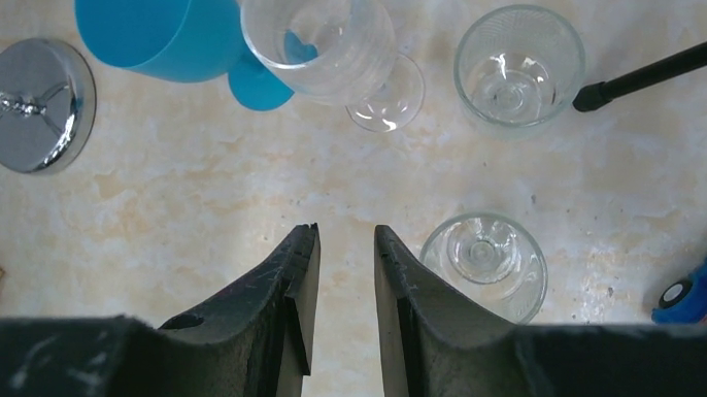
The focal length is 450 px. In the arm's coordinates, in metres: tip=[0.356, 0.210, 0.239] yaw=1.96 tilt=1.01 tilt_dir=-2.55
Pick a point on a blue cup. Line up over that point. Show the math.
Blue cup: pixel (156, 3)
Where the gripper would land: (428, 227)
Gap right in the picture ≈ -0.159 m
Gap up in the picture ≈ 0.146 m
Picture right, in the arm's axes = (cos(yaw), sin(yaw)) = (cos(1.96), sin(1.96)) = (-0.379, 0.925)
Picture up, in the arm's axes = (-sin(yaw), cos(yaw)) = (-0.925, -0.379)
Move = gap right * picture right + gap up * picture up = -0.159 * (-0.379, 0.925) + 0.146 * (-0.925, -0.379) = (-0.075, -0.202) m
Goal = tip + move = (0.356, 0.210) + (-0.075, -0.202) = (0.281, 0.008) m
Distance to move = sqrt((-0.075)^2 + (-0.202)^2) = 0.215 m
Lined up before moving (within 0.02 m)? 0.215 >= 0.02, so no
